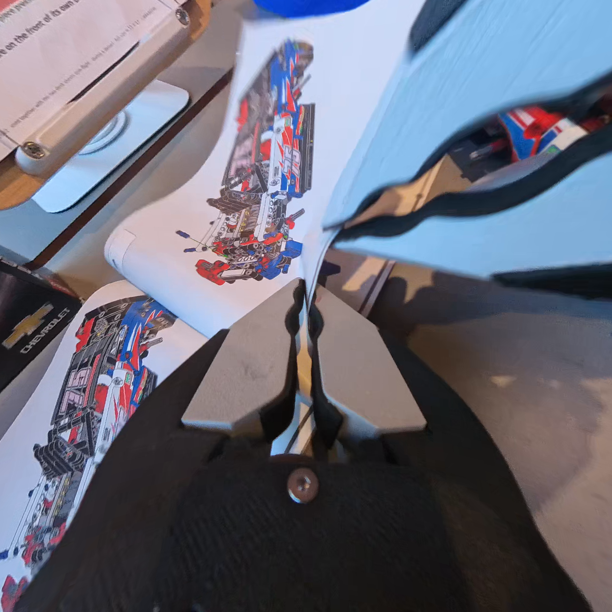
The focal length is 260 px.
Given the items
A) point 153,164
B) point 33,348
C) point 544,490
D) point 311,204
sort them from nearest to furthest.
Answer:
point 544,490, point 311,204, point 33,348, point 153,164

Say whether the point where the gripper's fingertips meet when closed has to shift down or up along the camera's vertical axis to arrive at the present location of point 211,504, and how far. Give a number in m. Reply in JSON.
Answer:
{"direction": "down", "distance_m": 0.051}

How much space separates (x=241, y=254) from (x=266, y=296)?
0.134 ft

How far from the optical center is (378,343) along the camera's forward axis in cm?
9.0

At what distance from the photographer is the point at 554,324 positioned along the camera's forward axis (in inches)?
6.12

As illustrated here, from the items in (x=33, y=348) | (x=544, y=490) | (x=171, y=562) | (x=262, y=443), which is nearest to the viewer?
(x=171, y=562)

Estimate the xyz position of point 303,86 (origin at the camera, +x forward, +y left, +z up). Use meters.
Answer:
(0.248, 0.002, 0.212)

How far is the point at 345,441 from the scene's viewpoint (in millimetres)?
73

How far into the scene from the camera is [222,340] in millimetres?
90

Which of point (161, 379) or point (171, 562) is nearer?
point (171, 562)

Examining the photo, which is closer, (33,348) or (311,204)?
(311,204)

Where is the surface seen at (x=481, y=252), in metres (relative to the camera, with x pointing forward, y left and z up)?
(0.071, -0.048, 0.015)

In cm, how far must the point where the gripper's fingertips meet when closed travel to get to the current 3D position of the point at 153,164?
26.6

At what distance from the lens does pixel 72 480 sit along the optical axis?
15.7 centimetres

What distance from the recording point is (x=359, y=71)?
243 mm

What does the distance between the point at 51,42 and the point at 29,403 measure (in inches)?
11.07

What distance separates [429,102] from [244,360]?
0.273 feet

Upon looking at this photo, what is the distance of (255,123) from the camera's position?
238mm

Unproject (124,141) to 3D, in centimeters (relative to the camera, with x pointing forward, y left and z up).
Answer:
(31.4, 22.2, 20.2)

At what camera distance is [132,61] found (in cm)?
22.8

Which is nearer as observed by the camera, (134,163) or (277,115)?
(277,115)

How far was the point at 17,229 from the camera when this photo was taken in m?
0.292

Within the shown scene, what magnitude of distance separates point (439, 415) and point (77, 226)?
365 millimetres

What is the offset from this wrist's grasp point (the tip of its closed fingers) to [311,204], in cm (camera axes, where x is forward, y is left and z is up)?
(3.6, -0.4, 6.0)

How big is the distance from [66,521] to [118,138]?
1.269ft

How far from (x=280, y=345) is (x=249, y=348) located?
0.010 m

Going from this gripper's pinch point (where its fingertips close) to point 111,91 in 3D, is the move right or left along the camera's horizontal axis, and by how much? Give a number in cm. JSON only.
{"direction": "left", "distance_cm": 16.7}
